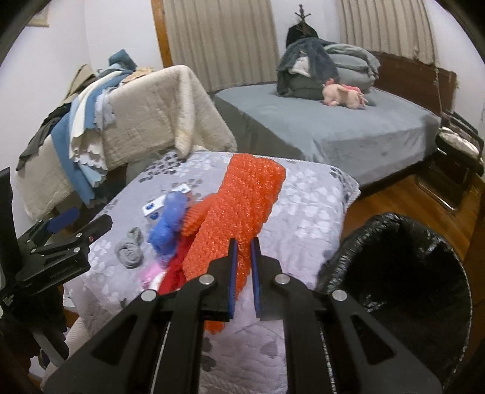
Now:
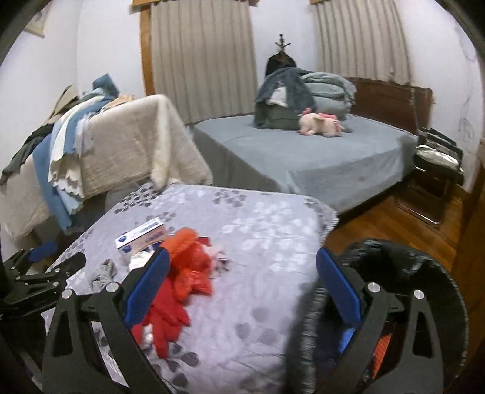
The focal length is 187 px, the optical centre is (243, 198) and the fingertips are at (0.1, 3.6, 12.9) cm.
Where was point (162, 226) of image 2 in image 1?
[189, 193]
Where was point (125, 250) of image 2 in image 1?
[153, 217]
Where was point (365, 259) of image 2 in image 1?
[385, 232]
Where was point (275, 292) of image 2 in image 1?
[300, 257]
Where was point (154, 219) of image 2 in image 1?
[181, 186]
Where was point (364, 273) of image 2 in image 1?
[383, 246]
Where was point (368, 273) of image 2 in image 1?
[386, 247]
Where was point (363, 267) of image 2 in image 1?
[382, 240]
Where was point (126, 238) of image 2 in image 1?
[154, 205]
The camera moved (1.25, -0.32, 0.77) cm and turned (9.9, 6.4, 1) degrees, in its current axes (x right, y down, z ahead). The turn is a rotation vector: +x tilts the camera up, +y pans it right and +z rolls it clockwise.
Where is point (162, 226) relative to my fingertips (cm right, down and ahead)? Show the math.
Match in image 1: (189, 193)
Lens distortion: small
Without the rotation = (189, 193) rotated by (-9.9, -6.4, -1) degrees = (165, 227)
Parallax in x = 165 - 162 = 3 px, too small to triangulate
Depth by eye ~ 32.0 cm
Right of the camera ~ -15.1 cm
Down from the camera ~ 5.2 cm
Offset = (right, down, depth) - fingertips = (-15.1, 5.2, 32.0) - (0.1, 3.6, 12.9) = (-15.2, 1.6, 19.1) cm
Would the fingertips close on that exact spot? no
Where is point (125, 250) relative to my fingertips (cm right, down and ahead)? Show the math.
Match in image 1: (153, 217)
Lens distortion: too large to triangulate
Depth by eye ~ 27.9 cm
Right of the camera ~ -21.3 cm
Down from the camera ~ 9.3 cm
Offset = (right, down, depth) - fingertips = (-21.3, 9.3, 27.9) - (0.1, 3.6, 12.9) = (-21.4, 5.7, 15.0) cm
Would the fingertips close on that exact spot? no
